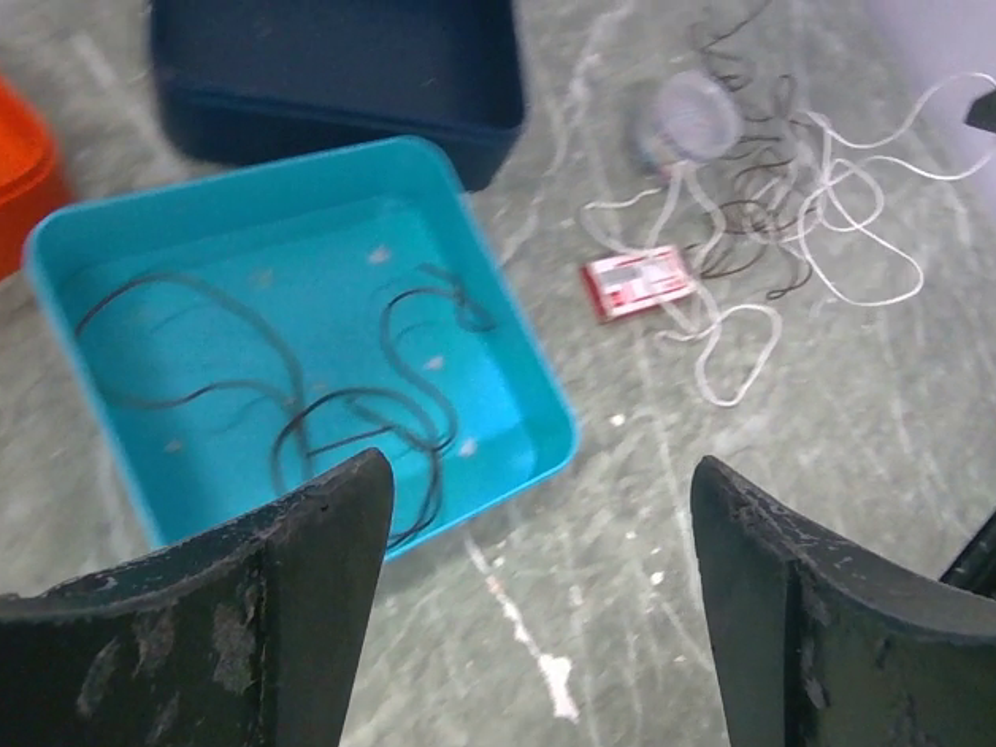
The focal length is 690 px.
Query: If we cropped this photo down to only its left half, would the part of the teal tray at (329,230) still be in it?
Result: yes
Query: If the tag at (632,281) slid straight away from the gripper, which way would it move across this image, left or right?
Result: right
Query: Suppose two grippers wait at opposite side edges of the image. Which one, right or left, has the shorter reach to the navy bin at (291,78)?
Result: left
